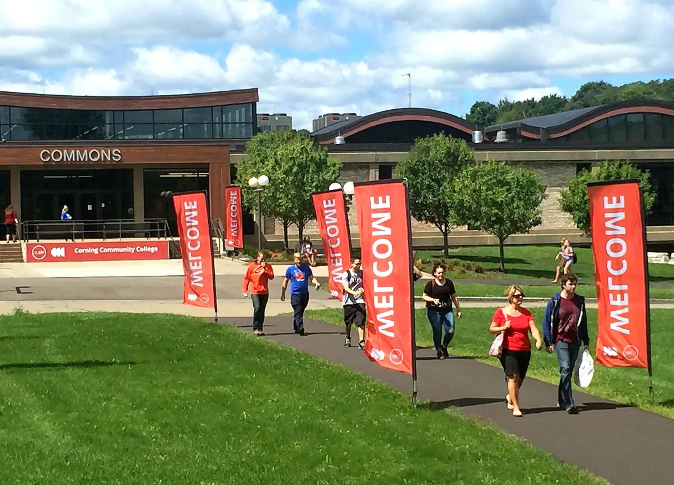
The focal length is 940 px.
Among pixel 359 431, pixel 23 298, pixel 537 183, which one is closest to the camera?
pixel 359 431

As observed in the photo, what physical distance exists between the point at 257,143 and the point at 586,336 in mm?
36807

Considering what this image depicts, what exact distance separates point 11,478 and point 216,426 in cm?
244

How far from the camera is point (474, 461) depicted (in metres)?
8.62

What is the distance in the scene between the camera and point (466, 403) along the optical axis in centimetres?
1184

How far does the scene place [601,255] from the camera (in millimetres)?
12359

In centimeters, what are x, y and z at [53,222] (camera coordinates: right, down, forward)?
(-1391, -97, 4594)

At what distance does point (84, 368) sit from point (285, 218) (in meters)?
29.7

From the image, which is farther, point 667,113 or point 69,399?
point 667,113

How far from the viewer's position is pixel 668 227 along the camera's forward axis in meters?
55.7

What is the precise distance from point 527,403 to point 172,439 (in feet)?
15.7

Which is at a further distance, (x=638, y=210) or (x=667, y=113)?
(x=667, y=113)

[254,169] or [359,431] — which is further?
[254,169]

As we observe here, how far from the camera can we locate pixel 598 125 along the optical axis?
62750 mm

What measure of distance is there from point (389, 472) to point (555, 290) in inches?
883

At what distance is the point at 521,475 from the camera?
8273 millimetres

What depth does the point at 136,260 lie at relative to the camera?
40.2 m

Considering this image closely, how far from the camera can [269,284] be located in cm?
3155

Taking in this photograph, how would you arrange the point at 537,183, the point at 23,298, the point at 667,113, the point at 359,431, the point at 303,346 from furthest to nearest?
1. the point at 667,113
2. the point at 537,183
3. the point at 23,298
4. the point at 303,346
5. the point at 359,431

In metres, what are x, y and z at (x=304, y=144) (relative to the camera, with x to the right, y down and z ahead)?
(-1.51, -4.53, 43.50)

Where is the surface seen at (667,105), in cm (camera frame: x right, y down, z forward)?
(2259, -940, 6406)

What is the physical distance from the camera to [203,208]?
19.1 metres

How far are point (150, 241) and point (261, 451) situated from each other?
109 ft
